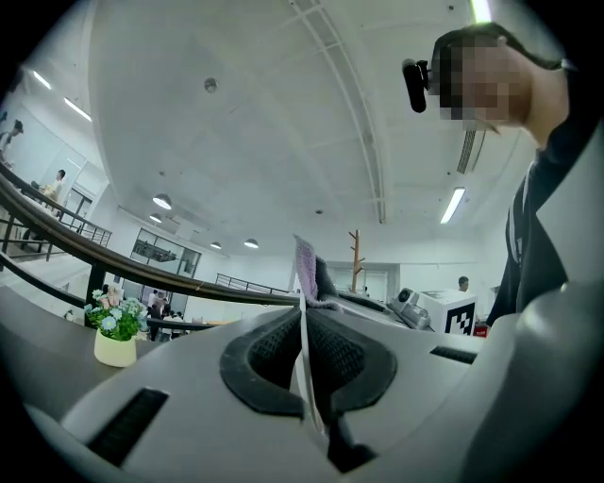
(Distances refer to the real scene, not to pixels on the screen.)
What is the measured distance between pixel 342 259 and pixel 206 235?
6098mm

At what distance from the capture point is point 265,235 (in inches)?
239.46

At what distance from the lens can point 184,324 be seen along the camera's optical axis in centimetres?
50.9

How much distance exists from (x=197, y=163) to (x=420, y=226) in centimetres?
656.2

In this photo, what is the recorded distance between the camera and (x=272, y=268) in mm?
5546

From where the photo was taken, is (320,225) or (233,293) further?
(320,225)

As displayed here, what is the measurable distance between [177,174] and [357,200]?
5401 millimetres

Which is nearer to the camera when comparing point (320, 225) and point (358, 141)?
point (358, 141)

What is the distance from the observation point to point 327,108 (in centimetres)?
177.5

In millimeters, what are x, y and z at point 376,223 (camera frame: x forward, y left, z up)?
(4228, -2351, 491)

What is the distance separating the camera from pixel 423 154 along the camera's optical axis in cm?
192.2

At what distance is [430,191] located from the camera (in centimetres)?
258.9

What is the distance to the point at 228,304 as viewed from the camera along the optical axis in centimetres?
582.5

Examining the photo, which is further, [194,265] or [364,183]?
[194,265]

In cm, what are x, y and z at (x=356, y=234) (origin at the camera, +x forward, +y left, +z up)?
(132.4, -52.2, 4.0)

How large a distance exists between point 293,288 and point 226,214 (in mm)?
3930

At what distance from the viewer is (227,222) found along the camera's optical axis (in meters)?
5.821
